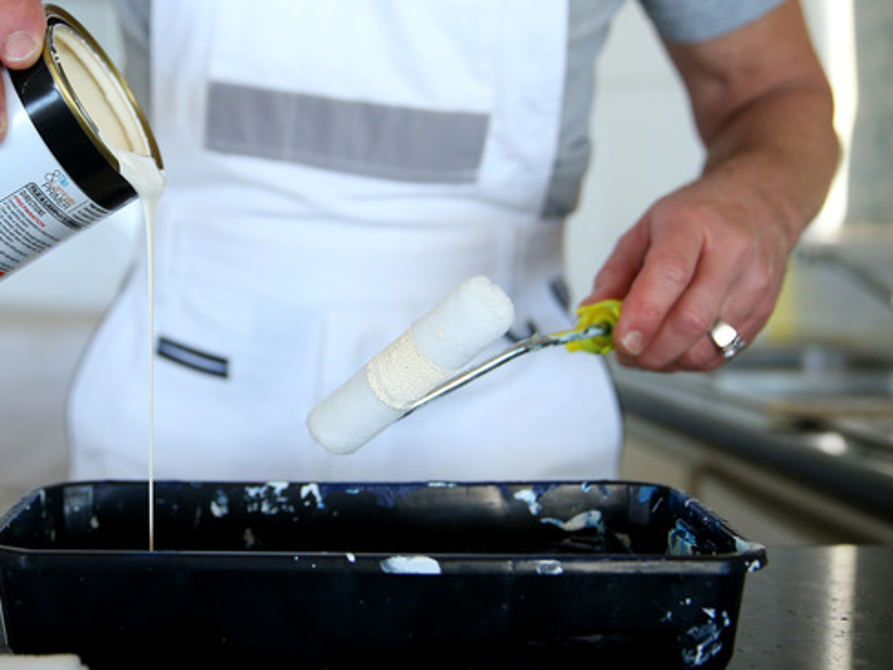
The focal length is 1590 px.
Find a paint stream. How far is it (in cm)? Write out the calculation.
Location: (148, 199)
Edges: (141, 156), (152, 550)
Apparent size = sqrt((152 - 141)^2 + (550 - 156)^2) = 394 px
Real size: about 15.9 cm
Depth = focal length * real size / apparent size = 1590 * 15.9 / 394 = 64.2 cm
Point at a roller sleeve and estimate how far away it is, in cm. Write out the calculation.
Location: (411, 366)
Edges: (318, 442), (504, 293)
Apparent size = sqrt((504 - 318)^2 + (442 - 293)^2) = 238 px
Real size: about 10.1 cm
Depth = focal length * real size / apparent size = 1590 * 10.1 / 238 = 67.5 cm
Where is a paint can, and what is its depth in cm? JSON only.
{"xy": [19, 174], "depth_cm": 62.0}
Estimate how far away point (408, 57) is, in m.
0.880
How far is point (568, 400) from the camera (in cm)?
90.7
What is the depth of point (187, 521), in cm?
69.5
